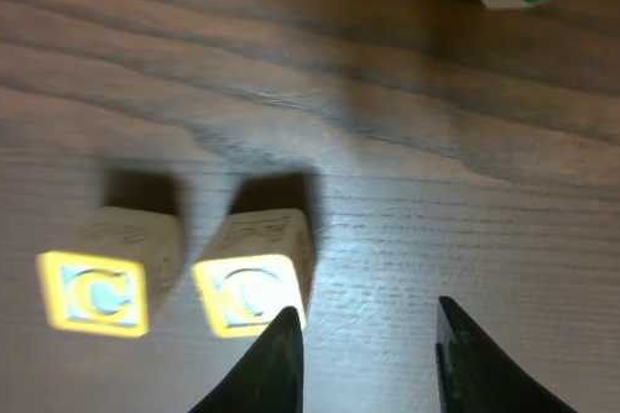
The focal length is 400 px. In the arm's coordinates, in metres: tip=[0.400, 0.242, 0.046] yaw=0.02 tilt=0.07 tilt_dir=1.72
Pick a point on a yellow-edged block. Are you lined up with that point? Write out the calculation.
Yellow-edged block: at (111, 270)
Spot straight below the gripper: (359, 229)
Gap right in the picture ≈ -0.074 m
Gap up in the picture ≈ 0.000 m
Picture right, in the arm's axes = (cos(yaw), sin(yaw)) = (cos(0.02), sin(0.02)) = (1.000, 0.020)
Picture up, in the arm's axes = (-sin(yaw), cos(yaw)) = (-0.020, 1.000)
Move = gap right × picture right + gap up × picture up = -0.074 × (1.000, 0.020) + 0.000 × (-0.020, 1.000) = (-0.074, -0.001) m
New position = tip + move = (0.400, 0.242) + (-0.074, -0.001) = (0.326, 0.241) m
Length of the move = √((-0.074)² + (-0.001)²) = 0.074 m
Lined up (within 0.02 m)? 0.074 ≥ 0.02, so no
